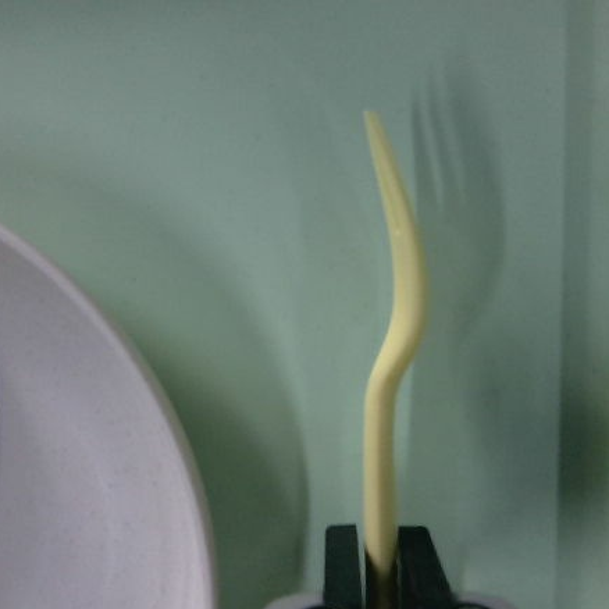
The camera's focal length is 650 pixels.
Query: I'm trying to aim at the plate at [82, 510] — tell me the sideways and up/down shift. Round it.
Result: I'd say 8 centimetres to the left and 1 centimetre up.
